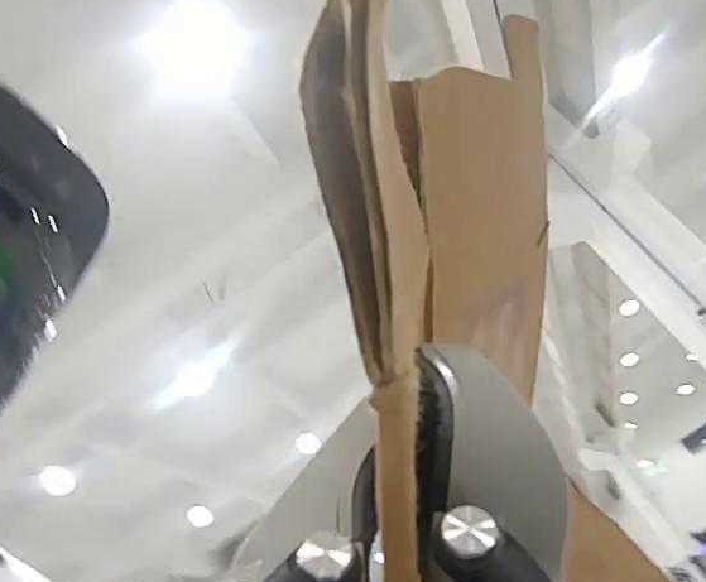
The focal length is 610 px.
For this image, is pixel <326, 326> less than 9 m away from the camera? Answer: Yep.
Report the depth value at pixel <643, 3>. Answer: 4.31 m.
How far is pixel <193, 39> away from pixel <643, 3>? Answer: 2.98 m.
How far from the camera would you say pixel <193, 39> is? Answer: 3.62 m.
